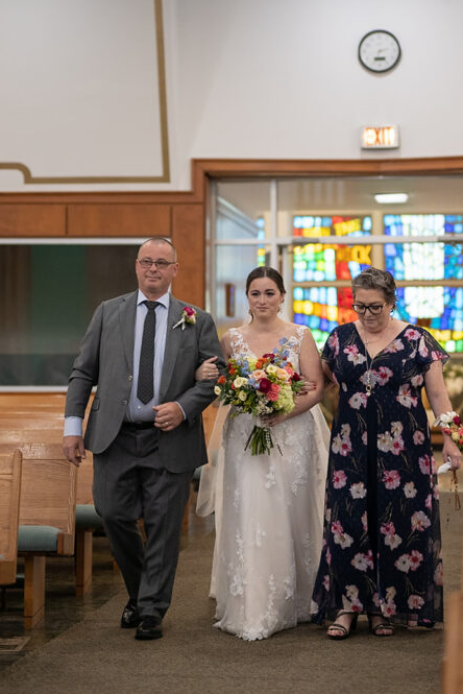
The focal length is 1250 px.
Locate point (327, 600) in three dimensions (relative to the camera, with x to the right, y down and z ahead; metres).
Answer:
(0.47, 1.23, 6.15)

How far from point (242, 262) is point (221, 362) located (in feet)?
18.2

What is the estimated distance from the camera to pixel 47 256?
11.2 m

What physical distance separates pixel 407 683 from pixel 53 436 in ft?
11.2

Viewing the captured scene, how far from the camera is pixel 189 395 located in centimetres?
612

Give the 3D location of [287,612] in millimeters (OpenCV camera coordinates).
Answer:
(275, 1303, 6250)

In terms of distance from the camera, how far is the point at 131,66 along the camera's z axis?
34.9ft

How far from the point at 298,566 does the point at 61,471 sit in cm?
132

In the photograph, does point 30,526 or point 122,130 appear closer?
point 30,526

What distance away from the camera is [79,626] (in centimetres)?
632

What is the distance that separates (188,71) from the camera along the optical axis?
36.0 feet

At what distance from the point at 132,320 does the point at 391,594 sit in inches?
71.9

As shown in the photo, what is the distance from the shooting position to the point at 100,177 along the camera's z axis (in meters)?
10.9

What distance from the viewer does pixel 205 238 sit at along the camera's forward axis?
11.1m

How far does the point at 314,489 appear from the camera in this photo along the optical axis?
6523 millimetres

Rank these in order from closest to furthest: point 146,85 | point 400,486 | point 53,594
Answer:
point 400,486, point 53,594, point 146,85

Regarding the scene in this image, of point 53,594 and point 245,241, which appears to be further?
point 245,241

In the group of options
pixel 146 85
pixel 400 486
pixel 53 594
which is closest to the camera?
pixel 400 486

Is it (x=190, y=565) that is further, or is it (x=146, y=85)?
(x=146, y=85)

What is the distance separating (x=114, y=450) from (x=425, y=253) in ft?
19.7

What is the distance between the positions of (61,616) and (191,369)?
1515 millimetres

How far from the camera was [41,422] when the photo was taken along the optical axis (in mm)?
9037

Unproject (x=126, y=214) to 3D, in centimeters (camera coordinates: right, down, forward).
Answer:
(-92, -116, 1098)
